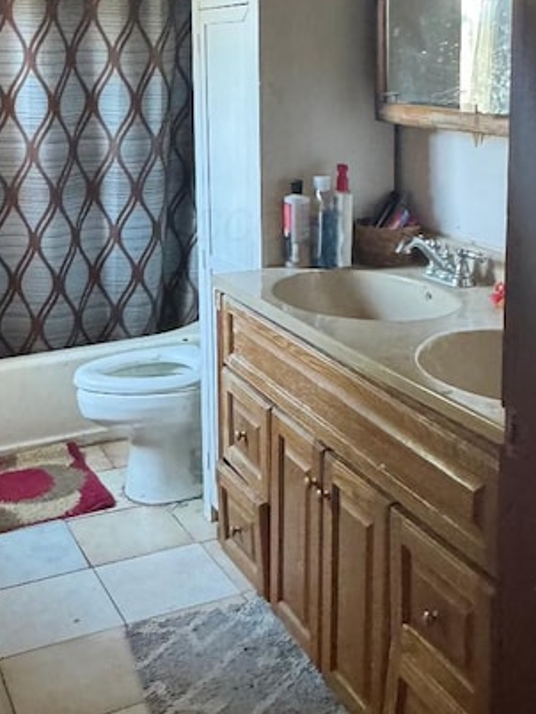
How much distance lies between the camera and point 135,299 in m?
3.42

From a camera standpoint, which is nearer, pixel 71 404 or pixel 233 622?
pixel 233 622

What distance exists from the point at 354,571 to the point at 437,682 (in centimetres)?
28

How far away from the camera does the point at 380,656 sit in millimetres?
1816

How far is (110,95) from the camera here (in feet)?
10.4

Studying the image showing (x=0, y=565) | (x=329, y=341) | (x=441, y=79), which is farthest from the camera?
(x=0, y=565)

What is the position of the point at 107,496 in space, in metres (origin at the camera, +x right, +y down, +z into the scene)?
(-0.49, 0.41, 3.03)

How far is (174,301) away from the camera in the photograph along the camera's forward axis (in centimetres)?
351

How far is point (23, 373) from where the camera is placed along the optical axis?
128 inches

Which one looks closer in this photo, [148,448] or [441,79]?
[441,79]

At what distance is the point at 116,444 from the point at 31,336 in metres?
0.47

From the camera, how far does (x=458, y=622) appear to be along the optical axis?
5.12 ft

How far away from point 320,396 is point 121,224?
1626mm

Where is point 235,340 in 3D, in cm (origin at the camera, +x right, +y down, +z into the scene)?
(-8, -4, 229)

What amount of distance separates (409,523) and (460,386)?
305mm

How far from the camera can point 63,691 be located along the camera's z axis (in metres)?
2.18

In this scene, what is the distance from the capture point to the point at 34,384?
328 centimetres

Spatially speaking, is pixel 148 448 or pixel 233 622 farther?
pixel 148 448

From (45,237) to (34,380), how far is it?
18.9 inches

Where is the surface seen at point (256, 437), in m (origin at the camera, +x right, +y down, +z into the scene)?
(-0.03, 0.18, 2.25)

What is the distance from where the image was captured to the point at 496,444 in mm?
1408

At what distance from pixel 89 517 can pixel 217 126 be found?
120 centimetres

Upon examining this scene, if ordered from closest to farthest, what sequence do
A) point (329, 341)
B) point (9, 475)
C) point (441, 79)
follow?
point (329, 341), point (441, 79), point (9, 475)
